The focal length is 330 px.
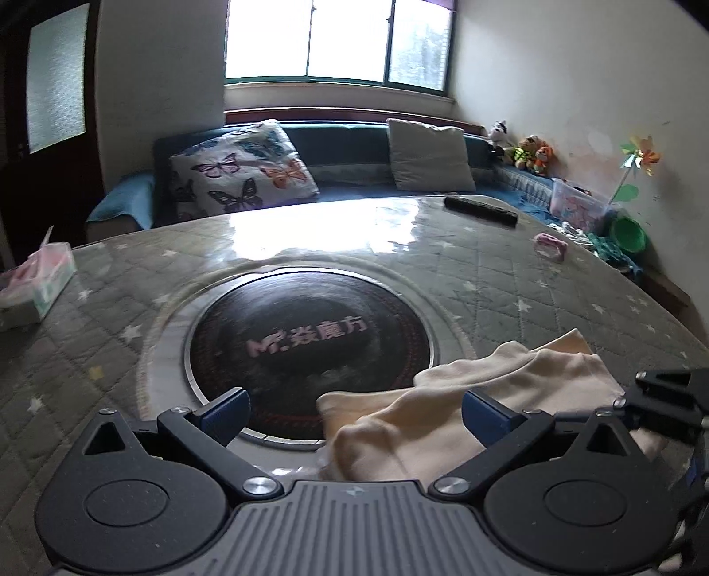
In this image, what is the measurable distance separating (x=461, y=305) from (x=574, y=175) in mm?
2117

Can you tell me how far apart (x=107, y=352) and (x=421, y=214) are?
54.2cm

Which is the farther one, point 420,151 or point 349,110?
point 349,110

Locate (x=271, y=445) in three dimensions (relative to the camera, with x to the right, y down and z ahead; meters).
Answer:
(-0.058, 0.093, 0.210)

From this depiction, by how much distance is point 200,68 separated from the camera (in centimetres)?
127.7

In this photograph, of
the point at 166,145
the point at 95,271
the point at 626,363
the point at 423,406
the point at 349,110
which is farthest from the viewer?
the point at 349,110

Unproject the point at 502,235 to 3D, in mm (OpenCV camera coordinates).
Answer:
(268, -138, 555)

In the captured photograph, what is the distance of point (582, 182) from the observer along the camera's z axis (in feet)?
5.526

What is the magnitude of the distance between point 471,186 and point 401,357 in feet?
6.667

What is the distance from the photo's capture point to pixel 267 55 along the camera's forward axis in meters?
1.890

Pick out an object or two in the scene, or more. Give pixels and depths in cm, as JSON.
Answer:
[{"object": "quilted round table", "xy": [510, 275], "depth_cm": 43.0}, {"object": "cream garment", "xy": [437, 419], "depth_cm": 21.4}, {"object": "glossy black round cooktop", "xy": [310, 346], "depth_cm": 29.4}]

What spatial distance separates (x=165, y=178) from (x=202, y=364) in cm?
153.0

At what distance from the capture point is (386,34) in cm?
207.5

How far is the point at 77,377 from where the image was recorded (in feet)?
0.719

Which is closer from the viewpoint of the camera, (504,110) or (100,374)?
(100,374)

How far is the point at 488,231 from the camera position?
1.835 feet

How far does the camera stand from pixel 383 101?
2.347 metres

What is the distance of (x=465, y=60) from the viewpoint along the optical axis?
2.228 meters
